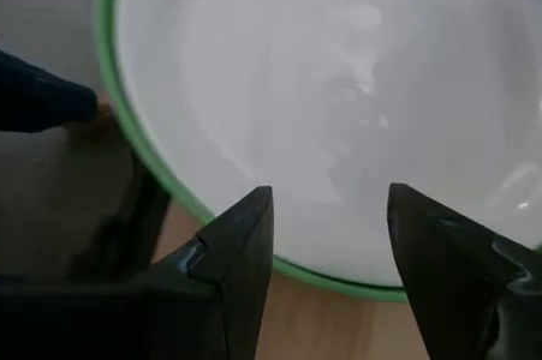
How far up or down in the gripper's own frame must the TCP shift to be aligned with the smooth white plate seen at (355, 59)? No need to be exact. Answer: up 3 cm
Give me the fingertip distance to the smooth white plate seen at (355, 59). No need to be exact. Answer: 11 cm
